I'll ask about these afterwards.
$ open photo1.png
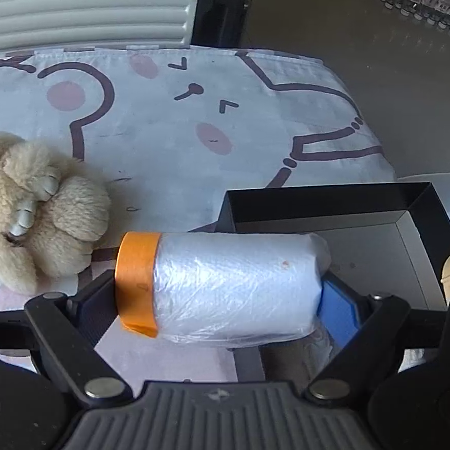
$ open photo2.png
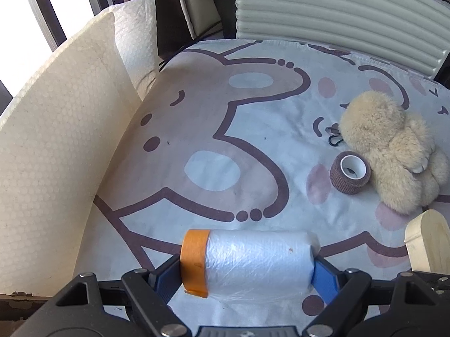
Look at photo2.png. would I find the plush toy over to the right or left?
Right.

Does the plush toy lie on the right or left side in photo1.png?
Left.

